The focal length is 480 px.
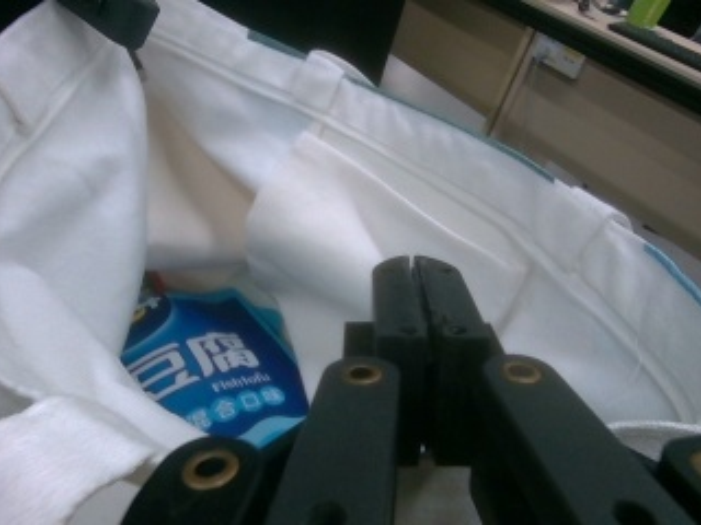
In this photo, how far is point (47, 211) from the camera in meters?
0.186

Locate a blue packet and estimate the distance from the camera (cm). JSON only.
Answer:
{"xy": [202, 379], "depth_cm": 28.7}

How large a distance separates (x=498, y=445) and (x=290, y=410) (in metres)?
0.231

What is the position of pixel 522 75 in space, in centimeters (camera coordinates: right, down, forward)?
(59.3, -64.6, 161.4)

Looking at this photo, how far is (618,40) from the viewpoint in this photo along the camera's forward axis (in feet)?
4.528

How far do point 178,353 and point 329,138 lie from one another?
0.534 feet

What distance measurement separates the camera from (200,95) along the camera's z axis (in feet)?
0.971

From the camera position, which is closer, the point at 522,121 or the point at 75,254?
the point at 75,254

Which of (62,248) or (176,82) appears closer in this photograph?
(62,248)

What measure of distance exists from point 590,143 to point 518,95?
0.308m

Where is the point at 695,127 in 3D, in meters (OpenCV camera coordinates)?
(0.968, -0.378, 1.290)

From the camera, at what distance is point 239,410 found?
0.888ft

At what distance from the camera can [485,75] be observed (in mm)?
1727

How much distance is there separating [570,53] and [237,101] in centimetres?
151.9

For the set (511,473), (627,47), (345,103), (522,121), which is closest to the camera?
(511,473)

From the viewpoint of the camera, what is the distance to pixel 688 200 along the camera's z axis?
1362 mm

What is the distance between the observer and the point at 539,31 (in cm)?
150.3

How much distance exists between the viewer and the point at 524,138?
66.71 inches
